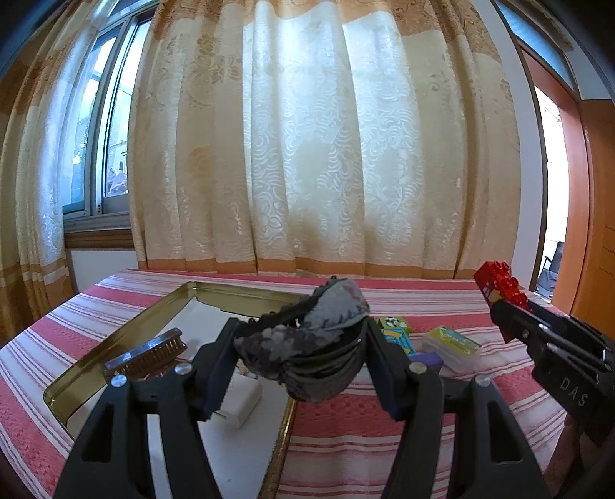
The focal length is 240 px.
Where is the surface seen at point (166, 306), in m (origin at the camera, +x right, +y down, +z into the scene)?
(-0.185, 0.061, 0.282)

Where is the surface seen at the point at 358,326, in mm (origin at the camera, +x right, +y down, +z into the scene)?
(26, 29, 102)

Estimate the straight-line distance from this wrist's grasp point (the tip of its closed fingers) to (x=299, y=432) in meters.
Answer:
0.115

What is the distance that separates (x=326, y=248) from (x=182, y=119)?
0.449 meters

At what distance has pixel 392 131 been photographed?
0.423 meters

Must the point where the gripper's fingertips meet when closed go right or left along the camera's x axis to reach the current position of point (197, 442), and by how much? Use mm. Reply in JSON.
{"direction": "left", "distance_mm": 27}

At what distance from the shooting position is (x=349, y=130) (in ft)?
1.373

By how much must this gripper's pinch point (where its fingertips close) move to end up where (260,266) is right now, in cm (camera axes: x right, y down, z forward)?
(-9.2, -2.6, 40.1)

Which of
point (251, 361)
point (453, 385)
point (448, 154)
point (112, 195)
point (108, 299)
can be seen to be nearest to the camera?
point (453, 385)

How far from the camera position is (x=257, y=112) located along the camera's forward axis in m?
0.395

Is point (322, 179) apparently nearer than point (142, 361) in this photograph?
No

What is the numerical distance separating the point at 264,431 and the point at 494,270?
0.222 meters

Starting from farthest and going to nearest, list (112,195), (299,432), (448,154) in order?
(112,195), (448,154), (299,432)

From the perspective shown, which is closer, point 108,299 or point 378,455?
point 378,455

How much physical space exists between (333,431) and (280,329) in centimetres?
14.1

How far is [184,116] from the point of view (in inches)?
15.88

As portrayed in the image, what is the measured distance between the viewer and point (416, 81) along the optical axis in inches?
15.54

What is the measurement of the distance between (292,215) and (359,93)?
33.0cm

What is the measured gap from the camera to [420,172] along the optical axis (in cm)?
44.5

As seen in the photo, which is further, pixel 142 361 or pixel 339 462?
pixel 142 361

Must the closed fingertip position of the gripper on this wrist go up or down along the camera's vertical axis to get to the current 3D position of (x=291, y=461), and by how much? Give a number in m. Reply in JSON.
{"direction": "down", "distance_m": 0.119}

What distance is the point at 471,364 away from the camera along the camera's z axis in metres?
0.227

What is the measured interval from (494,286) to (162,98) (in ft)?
2.188

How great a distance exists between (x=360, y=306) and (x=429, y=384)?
0.170 feet

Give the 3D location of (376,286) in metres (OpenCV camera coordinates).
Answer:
(0.164, 0.053, 0.488)

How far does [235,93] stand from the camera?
1.303 feet

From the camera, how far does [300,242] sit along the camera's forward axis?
53.5 centimetres
